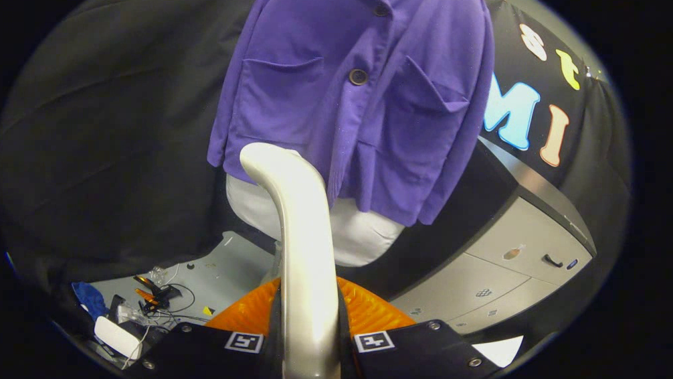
In this image, is the garment steamer located at (302, 252) over 2 inches away from the camera? Format: JSON
Answer:
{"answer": true}
Compared with the white mannequin torso located at (358, 234), is the purple button-up jacket located at (356, 77) farther from the camera? Format: JSON
Answer:
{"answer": false}
Depth to point (466, 103), please. I need it in inches. Format: JSON
Answer:
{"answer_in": 8.6}
Range to point (157, 240)? I need it in inches. Format: JSON
Answer:
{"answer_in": 25.5}
As seen in the photo, which lies farther from the camera: point (298, 213) or point (373, 108)? Format: JSON
Answer:
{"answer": "point (373, 108)"}
